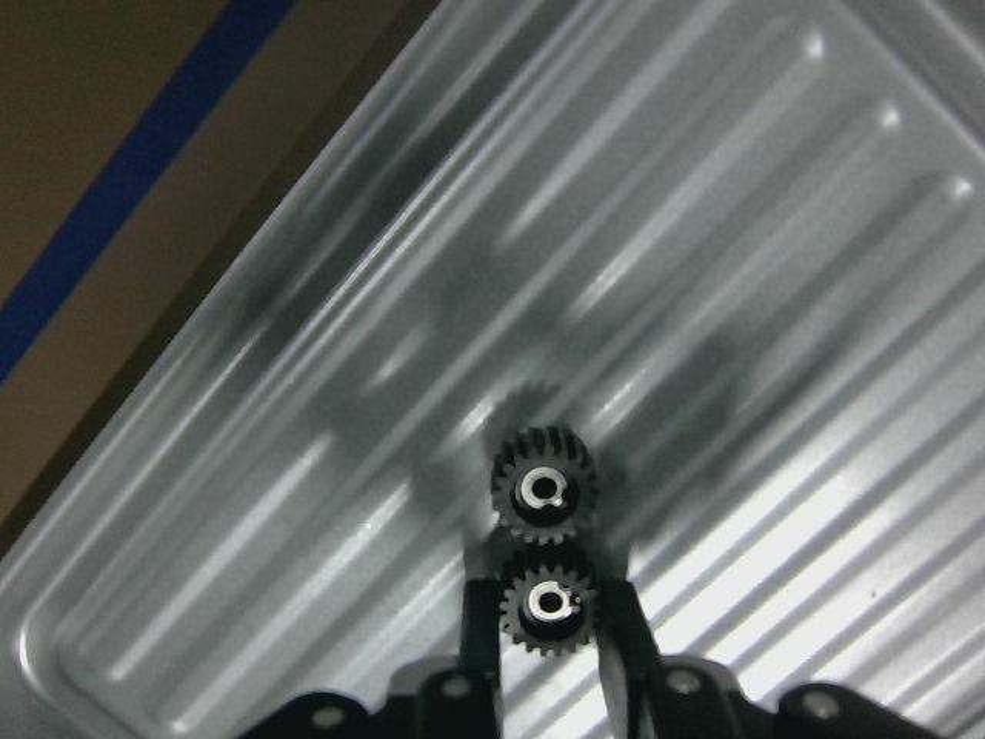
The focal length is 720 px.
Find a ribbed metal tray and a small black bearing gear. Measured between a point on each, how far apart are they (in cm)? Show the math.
Ribbed metal tray: pixel (674, 230), depth: about 13.7 cm
Small black bearing gear: pixel (542, 485), depth: about 14.0 cm
Gap in the image plane: about 5.5 cm
Depth gap = 14.0 - 13.7 = 0.3 cm
Total distance = sqrt(gap in the image plane^2 + depth gap^2) = sqrt(5.5^2 + 0.3^2) = 5.5 cm
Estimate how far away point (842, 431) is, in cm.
14.3
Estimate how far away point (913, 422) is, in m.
0.142
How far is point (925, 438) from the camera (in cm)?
14.2
